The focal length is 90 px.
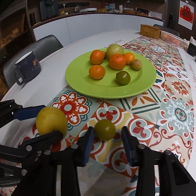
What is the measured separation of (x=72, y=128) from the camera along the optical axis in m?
0.140

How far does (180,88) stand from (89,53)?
0.283m

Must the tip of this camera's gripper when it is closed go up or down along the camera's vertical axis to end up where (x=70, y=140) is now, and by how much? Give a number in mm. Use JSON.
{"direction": "down", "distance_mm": 19}

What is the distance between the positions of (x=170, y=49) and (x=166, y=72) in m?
0.358

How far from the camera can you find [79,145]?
83 mm

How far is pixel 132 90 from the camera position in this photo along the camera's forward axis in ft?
0.501

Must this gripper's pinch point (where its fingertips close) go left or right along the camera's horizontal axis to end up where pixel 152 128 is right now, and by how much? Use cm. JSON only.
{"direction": "right", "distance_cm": 7.1}

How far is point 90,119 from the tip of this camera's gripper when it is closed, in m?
0.036

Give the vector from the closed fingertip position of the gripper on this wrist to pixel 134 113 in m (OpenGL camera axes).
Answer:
(0.046, 0.018, -0.018)

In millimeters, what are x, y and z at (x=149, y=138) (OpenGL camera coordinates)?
(76, -60, -113)

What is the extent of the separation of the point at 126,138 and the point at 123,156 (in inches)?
1.47

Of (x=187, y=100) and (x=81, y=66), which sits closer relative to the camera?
(x=187, y=100)

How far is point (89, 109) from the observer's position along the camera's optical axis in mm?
160

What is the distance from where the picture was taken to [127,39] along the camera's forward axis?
0.435m

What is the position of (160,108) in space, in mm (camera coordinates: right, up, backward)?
(114, -18, -143)

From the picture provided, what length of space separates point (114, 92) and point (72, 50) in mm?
340

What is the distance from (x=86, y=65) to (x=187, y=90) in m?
0.289

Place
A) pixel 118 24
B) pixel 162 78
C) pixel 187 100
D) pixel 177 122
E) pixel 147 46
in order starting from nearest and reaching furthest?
pixel 177 122
pixel 187 100
pixel 162 78
pixel 147 46
pixel 118 24

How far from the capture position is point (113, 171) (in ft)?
0.301

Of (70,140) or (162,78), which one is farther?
(162,78)

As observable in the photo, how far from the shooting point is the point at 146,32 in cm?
52.3

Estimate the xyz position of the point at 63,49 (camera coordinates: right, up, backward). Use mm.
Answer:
(-185, 259, -423)

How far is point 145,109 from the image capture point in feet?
0.478

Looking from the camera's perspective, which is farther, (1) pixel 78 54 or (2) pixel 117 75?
(1) pixel 78 54

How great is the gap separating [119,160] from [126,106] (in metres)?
0.091

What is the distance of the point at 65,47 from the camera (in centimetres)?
43.6

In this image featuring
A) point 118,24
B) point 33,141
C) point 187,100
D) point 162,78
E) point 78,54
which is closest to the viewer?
point 33,141
